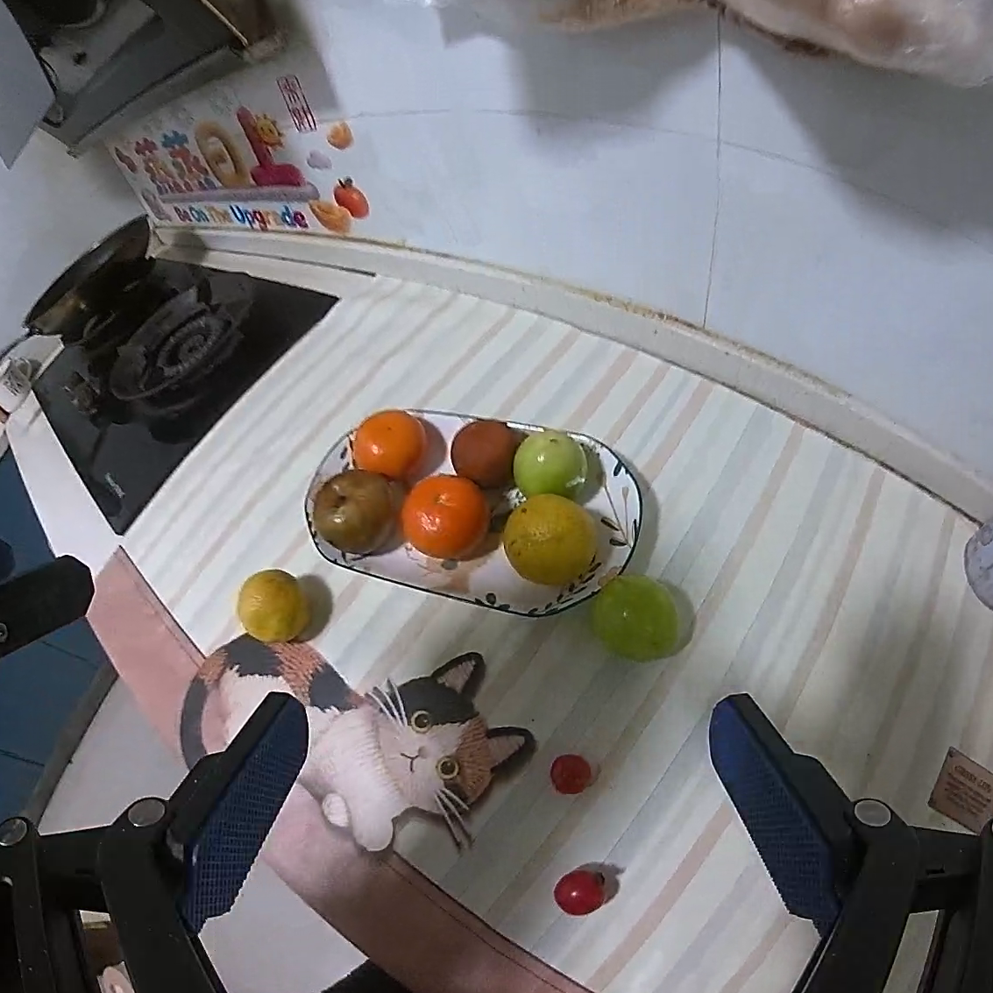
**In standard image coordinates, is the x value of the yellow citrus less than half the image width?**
Yes.

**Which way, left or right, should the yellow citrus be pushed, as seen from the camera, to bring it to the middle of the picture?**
Right.

